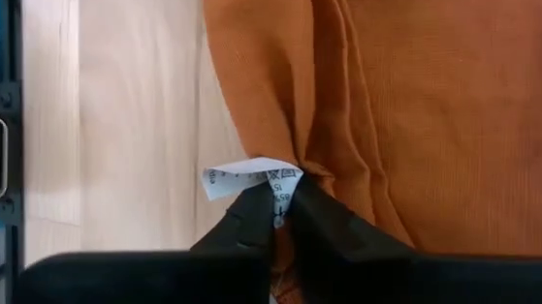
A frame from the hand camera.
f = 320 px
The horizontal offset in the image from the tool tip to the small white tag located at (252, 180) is 0.01 metres to the left.
